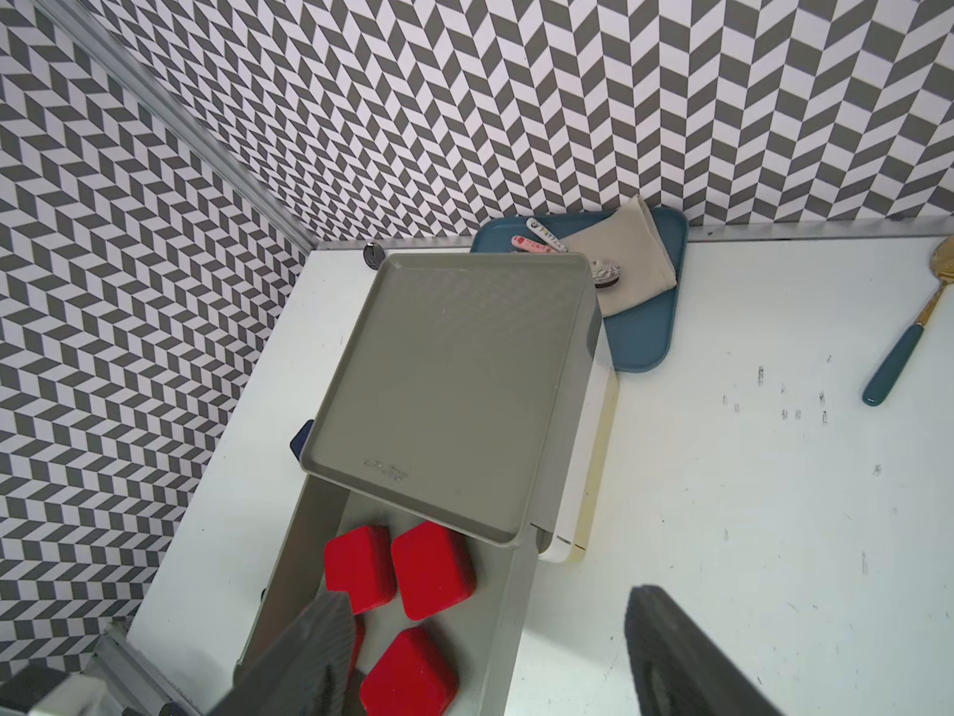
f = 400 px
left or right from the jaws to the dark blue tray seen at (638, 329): Right
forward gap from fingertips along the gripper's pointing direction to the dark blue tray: 388 mm
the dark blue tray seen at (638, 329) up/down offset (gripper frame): Down 80 mm
